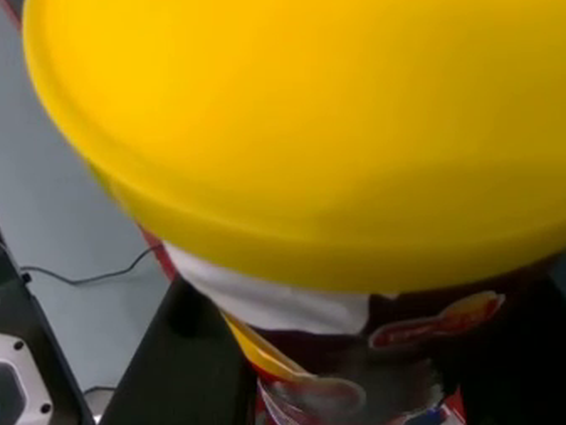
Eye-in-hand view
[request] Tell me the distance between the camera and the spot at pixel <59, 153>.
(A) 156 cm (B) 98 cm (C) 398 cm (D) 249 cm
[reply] A
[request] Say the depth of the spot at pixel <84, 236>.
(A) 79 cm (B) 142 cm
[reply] B
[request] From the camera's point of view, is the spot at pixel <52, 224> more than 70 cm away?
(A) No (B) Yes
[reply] B
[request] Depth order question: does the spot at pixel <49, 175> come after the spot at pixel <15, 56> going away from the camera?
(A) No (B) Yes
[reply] A
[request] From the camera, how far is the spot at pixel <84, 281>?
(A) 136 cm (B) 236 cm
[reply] A
